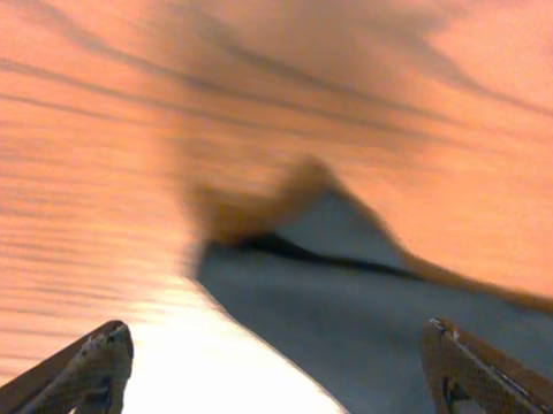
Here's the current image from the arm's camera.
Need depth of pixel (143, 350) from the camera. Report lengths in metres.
0.188 metres.
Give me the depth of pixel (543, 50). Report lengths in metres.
0.203 metres.
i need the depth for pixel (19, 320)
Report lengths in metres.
0.182 metres.
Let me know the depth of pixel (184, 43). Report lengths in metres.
0.186 metres.
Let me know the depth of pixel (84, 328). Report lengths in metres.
0.185 metres.
